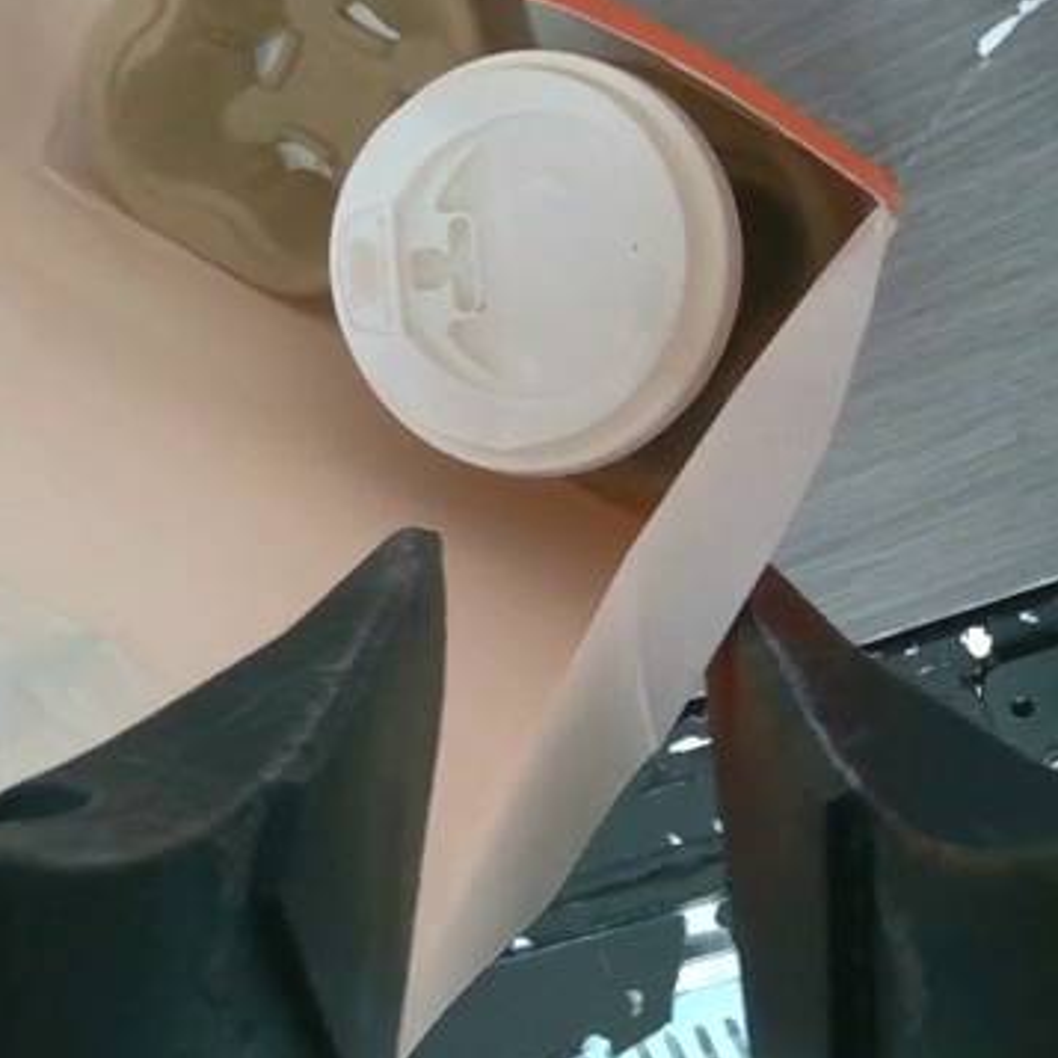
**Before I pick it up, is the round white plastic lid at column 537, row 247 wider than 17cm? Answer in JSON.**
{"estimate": false}

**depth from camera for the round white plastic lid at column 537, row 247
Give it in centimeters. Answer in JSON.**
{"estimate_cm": 26.3}

